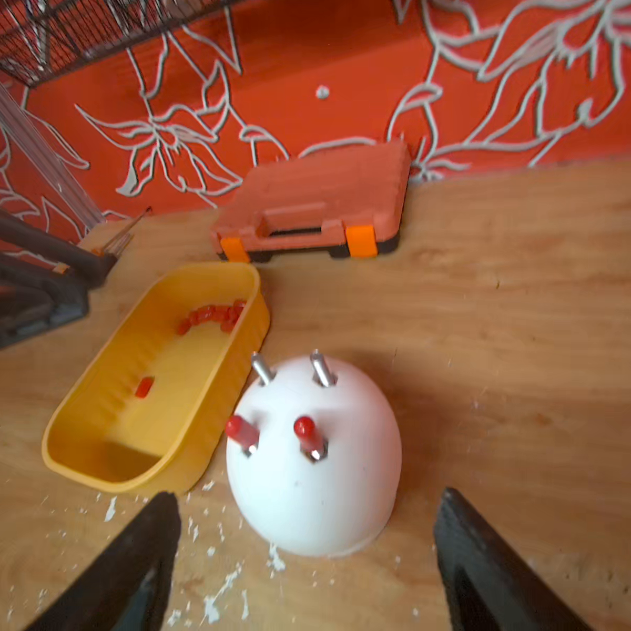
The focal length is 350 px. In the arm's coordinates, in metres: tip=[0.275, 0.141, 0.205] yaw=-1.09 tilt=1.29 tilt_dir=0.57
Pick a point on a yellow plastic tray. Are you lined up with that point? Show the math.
Yellow plastic tray: at (120, 443)
Where the gripper would land if lowered vertically: (402, 623)
Offset right in the image ≈ -0.275 m
Offset up in the image ≈ 0.149 m
Image right, in the arm's axes = (cos(yaw), sin(yaw)) = (cos(-1.09), sin(-1.09)) = (0.462, -0.887)
Image up, in the arm's axes = (-sin(yaw), cos(yaw)) = (0.887, 0.462)
Move = offset right × image right + offset up × image up = -0.275 × (0.462, -0.887) + 0.149 × (0.887, 0.462) = (0.005, 0.313) m
Goal = tip + move = (0.275, 0.141) + (0.005, 0.313) = (0.280, 0.454) m
Distance to move = √(0.005² + 0.313²) = 0.313 m
Lined up (within 0.02 m)? 0.313 ≥ 0.02, so no
